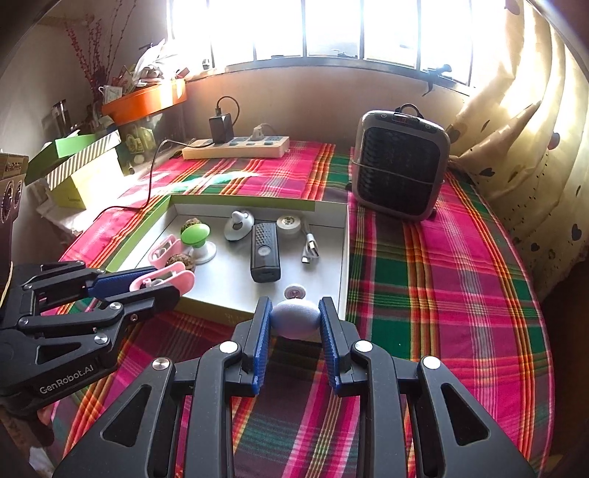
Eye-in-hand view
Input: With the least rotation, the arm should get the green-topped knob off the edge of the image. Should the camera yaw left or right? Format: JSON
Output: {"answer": "right"}
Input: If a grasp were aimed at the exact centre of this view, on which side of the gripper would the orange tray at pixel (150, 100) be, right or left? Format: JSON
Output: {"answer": "left"}
